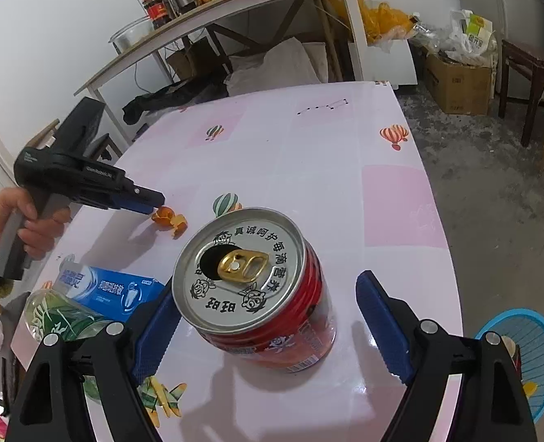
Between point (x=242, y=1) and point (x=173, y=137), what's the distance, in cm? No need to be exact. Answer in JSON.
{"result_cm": 43}
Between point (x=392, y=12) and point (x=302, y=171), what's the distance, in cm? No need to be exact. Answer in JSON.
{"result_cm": 153}
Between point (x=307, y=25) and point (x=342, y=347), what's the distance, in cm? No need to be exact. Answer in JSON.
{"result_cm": 170}
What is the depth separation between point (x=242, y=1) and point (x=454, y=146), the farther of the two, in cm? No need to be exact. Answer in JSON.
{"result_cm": 35}
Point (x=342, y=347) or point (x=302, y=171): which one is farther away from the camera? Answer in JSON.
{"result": "point (x=302, y=171)"}
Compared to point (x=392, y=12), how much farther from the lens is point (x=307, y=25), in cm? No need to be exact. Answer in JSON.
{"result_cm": 25}
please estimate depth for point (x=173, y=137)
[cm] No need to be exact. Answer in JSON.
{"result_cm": 47}
